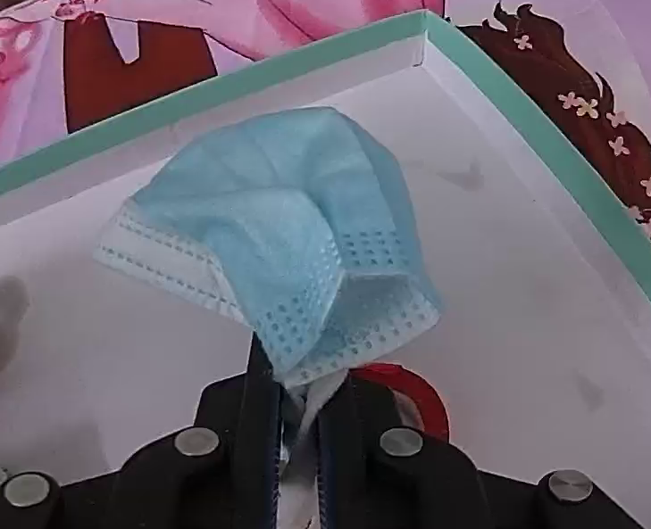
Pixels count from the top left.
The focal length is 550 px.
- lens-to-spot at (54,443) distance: 17cm
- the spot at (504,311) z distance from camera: 18cm
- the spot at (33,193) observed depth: 21cm
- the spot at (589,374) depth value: 17cm
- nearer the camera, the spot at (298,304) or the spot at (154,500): the spot at (154,500)
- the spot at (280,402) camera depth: 9cm
